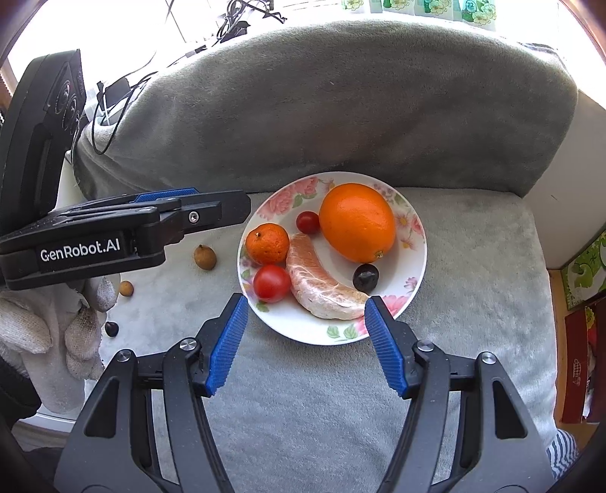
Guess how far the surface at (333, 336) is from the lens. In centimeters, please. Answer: About 17.1 cm.
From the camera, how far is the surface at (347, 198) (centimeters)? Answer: About 19.0 cm.
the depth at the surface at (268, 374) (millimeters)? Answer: About 187 mm.
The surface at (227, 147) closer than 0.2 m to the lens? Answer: No.
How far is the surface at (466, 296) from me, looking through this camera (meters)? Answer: About 0.179 m.
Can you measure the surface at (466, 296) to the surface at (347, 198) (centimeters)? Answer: About 14.8 cm.
